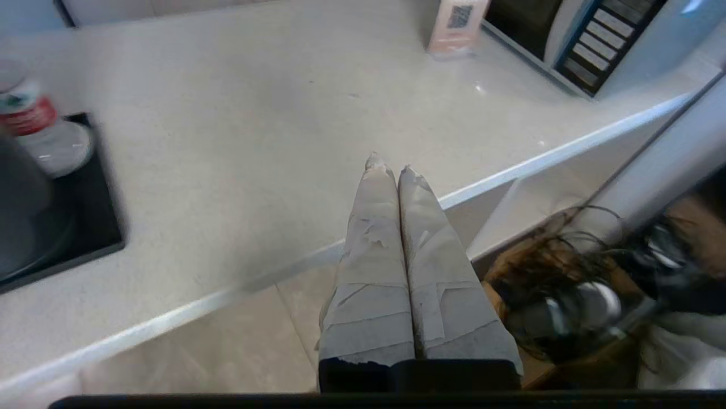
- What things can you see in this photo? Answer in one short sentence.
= I can see a pale counter, a microwave, a black tray with a clear bottle and a dark object on it, a small pink item with a QR code, a tangle of cables, and the gripper's taped fingers.
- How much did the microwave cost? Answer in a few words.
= Can't tell from the photo.
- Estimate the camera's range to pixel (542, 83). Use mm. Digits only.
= 750
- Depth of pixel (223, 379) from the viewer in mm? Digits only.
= 1106
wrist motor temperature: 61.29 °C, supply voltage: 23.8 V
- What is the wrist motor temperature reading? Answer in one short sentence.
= The wrist motor temperature is 61.29 °C.
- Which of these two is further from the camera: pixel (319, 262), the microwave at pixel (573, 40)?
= microwave at pixel (573, 40)
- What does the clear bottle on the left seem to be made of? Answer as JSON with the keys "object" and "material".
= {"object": "clear bottle", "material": "plastic"}
